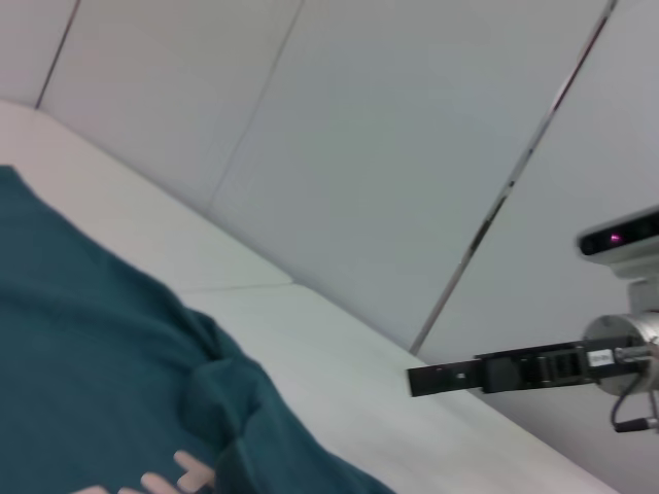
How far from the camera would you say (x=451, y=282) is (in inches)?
32.19

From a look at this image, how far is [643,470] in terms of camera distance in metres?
0.731

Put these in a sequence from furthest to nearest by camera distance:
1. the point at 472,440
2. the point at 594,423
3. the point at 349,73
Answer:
the point at 349,73
the point at 594,423
the point at 472,440

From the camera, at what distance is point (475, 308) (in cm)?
80.5

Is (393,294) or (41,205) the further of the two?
(393,294)

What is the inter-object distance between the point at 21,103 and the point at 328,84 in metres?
0.542

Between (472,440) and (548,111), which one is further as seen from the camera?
(548,111)

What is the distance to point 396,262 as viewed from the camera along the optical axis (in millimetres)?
844

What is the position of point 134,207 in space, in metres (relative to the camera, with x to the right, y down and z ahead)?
(-0.249, -0.058, 0.833)

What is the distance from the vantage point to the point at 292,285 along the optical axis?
85.8 cm

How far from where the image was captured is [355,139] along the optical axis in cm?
86.2

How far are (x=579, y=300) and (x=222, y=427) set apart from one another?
0.510m

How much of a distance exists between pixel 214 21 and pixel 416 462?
711mm

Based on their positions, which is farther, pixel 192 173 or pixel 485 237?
pixel 192 173

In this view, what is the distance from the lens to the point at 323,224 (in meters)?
0.885

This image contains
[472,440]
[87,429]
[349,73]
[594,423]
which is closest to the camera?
[87,429]

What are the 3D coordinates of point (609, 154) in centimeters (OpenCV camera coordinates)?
(33.3, -11.3, 73.7)

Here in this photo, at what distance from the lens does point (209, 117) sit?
3.141ft

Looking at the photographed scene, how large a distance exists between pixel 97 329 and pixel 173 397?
0.081 meters

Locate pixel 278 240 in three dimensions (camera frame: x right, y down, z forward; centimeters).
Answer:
(-6.4, -1.6, 91.5)

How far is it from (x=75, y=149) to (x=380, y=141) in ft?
1.528

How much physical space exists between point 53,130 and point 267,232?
0.391 m

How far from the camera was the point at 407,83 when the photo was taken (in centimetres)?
83.0
